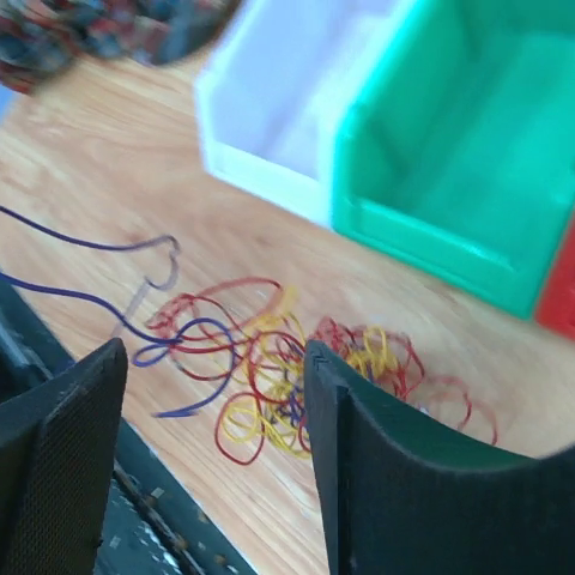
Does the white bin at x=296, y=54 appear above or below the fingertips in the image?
Above
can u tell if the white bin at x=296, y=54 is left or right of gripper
Right
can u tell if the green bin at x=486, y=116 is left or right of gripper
Right
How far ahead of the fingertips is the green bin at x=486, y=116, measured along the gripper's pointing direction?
20.1cm
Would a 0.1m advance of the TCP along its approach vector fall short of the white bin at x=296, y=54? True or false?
True
